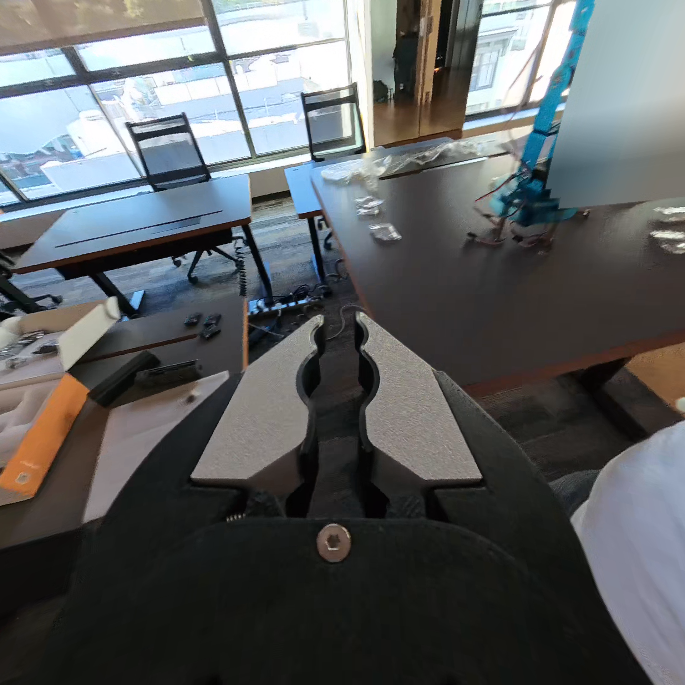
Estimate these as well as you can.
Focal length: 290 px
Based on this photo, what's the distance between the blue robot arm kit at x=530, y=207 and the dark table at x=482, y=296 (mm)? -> 155 millimeters
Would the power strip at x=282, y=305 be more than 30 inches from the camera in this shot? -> yes
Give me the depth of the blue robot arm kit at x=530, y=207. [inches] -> 16.2 inches
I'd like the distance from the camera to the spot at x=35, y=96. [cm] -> 255.2 centimeters
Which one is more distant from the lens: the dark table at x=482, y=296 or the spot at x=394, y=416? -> the dark table at x=482, y=296
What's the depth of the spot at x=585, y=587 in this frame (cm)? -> 4.8 centimeters
